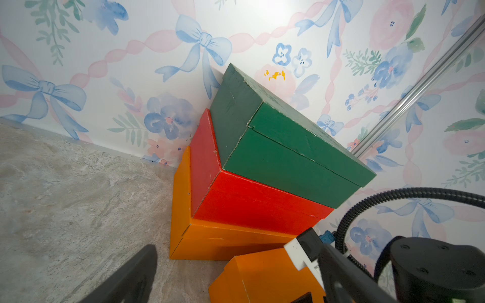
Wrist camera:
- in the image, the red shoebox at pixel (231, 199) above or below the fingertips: above
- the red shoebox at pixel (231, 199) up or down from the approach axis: down
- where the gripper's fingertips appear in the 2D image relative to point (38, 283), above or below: above
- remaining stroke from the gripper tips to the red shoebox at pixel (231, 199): 17.6 cm
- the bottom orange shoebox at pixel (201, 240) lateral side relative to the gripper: left
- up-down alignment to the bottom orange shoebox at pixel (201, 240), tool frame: 21.0 cm down
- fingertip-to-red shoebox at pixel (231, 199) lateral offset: 1.4 cm left
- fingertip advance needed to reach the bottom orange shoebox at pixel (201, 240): 16.9 cm
